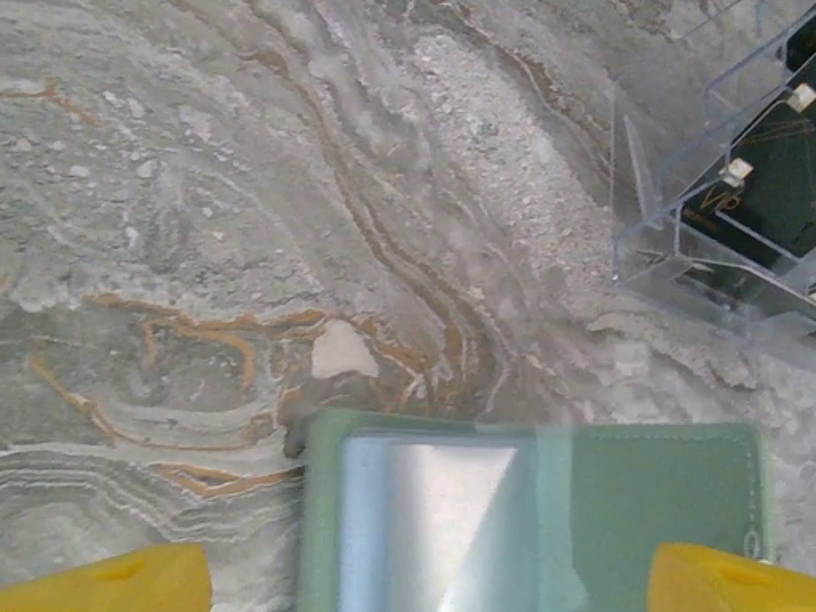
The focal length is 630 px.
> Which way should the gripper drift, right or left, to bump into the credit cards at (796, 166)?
right
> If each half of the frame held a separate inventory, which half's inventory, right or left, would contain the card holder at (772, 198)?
right
